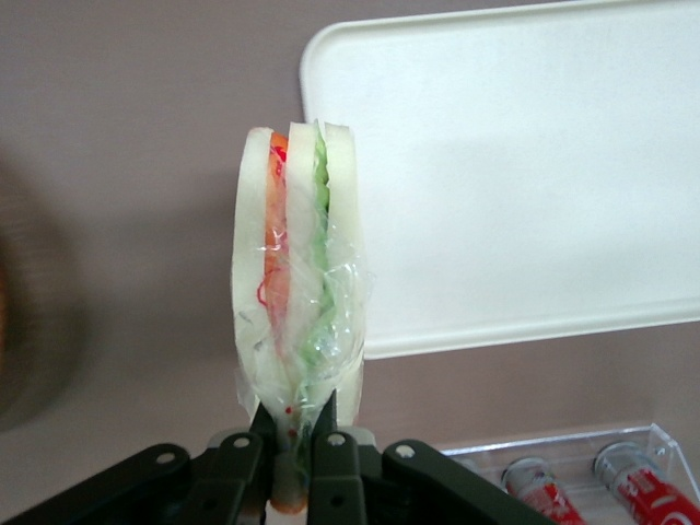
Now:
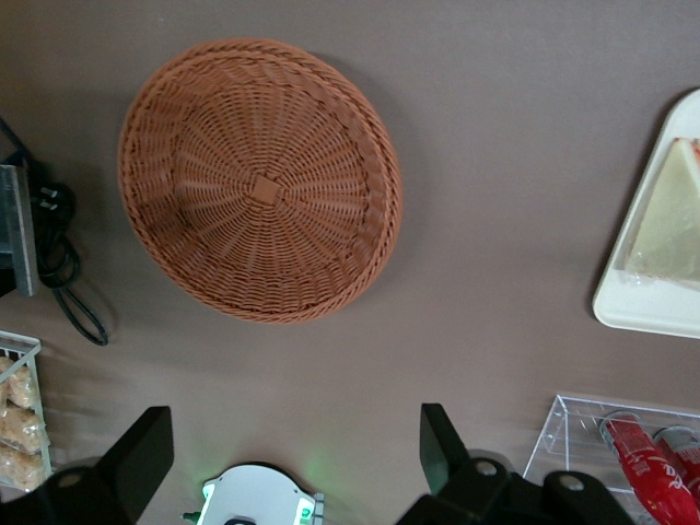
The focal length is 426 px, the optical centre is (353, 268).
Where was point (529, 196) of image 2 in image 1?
[193, 220]
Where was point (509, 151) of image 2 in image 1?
[139, 170]
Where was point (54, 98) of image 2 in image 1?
out of view
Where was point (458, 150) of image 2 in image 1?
[75, 184]
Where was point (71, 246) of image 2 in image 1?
out of view
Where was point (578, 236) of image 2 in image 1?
hidden
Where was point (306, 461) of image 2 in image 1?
out of view
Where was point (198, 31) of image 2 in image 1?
out of view
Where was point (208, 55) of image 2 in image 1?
out of view
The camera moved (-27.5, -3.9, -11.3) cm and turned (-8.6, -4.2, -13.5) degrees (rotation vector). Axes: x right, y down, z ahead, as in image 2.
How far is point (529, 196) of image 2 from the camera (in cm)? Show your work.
In image 1: (193, 220)
Lens distortion: small
With the camera's turn undone = (193, 220) rotated by (8.6, 4.2, 13.5) degrees = (246, 123)
Shift in x = 246 - 529 = -283 px
Pixels from centre = 246 - 353 = -107 px
Depth = (focal length * move right - pixels from centre * move ahead) / shift = (426 * (-27.5) - (-107) * (-11.3)) / (-283) = (-11715 - 1209.1) / (-283) = -12924.1 / (-283) = 45.7 cm
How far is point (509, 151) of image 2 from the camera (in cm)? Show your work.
In image 1: (139, 170)
Lens distortion: small
With the camera's turn undone = (139, 170) rotated by (8.6, 4.2, 13.5) degrees = (203, 59)
Shift in x = 203 - 509 = -306 px
Pixels from centre = 203 - 353 = -150 px
Depth = (focal length * move right - pixels from centre * move ahead) / shift = (426 * (-27.5) - (-150) * (-11.3)) / (-306) = (-11715 - 1695) / (-306) = -13410 / (-306) = 43.8 cm
